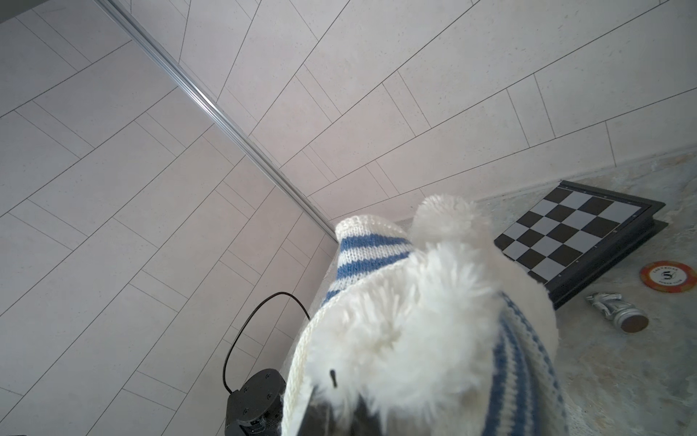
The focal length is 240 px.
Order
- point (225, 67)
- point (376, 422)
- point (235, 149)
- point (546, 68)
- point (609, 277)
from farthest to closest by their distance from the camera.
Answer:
point (235, 149) > point (225, 67) > point (546, 68) > point (609, 277) > point (376, 422)

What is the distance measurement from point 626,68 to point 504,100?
0.139 m

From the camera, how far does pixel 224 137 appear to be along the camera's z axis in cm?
78.1

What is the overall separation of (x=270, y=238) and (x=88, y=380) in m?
0.516

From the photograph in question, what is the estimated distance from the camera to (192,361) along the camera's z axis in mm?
640

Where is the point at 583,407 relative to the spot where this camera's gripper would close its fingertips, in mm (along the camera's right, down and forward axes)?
(280, 129, 179)

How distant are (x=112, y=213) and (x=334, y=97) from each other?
594 millimetres

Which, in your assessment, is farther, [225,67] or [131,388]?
[225,67]

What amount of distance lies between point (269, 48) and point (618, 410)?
0.772m

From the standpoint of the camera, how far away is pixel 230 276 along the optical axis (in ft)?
2.397

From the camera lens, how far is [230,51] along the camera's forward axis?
0.596m

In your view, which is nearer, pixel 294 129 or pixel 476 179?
pixel 476 179

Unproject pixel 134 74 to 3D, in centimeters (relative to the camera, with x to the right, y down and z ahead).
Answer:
(-54.2, -40.7, 66.2)

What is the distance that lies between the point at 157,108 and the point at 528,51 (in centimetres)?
85.2

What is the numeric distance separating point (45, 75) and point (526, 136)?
104.2cm

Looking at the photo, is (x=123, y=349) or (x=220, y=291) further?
(x=220, y=291)

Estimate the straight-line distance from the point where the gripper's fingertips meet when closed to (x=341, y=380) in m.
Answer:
0.022

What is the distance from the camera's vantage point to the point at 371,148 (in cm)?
62.2

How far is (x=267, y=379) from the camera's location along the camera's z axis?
0.282 metres

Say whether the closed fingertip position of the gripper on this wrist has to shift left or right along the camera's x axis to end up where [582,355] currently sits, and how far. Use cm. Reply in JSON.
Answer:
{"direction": "right", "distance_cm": 30.4}

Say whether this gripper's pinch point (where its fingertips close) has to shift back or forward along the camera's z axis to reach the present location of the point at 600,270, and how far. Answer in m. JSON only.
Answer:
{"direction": "forward", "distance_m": 0.238}

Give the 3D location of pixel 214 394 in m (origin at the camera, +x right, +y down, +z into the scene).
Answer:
(-0.324, 0.397, 0.656)

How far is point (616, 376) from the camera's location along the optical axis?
27.1 centimetres

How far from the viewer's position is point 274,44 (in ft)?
1.758

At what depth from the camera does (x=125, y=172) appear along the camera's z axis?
0.623 metres

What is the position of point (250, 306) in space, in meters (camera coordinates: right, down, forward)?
(-0.260, 0.203, 0.751)

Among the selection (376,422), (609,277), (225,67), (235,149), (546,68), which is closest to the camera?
(376,422)
